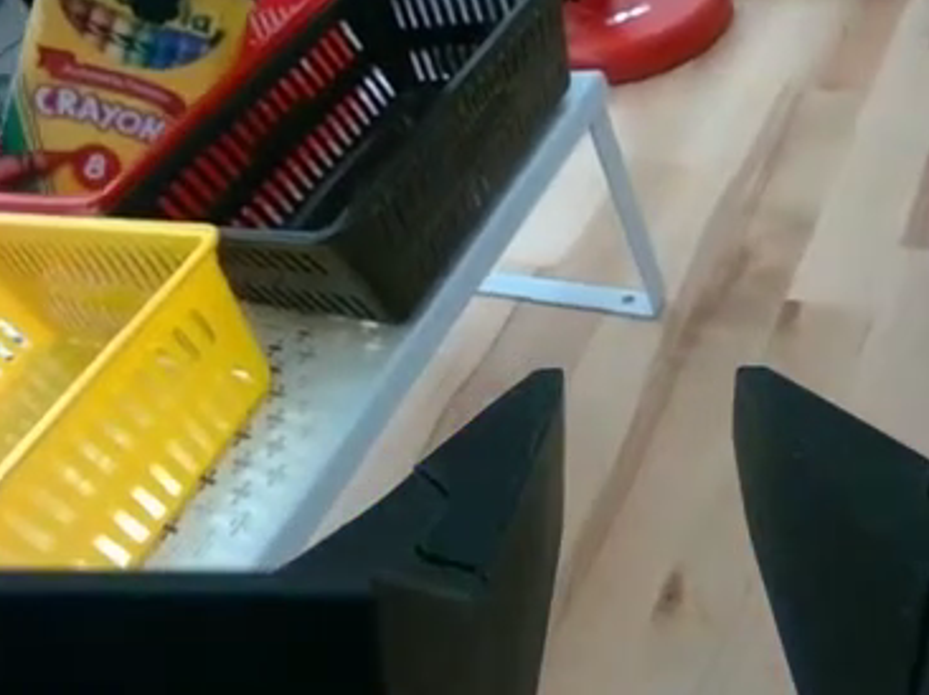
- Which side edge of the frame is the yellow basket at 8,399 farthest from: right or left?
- Right.
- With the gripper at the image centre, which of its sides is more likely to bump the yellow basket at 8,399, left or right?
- Left.
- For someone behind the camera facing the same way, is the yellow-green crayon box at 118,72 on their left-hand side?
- Yes.
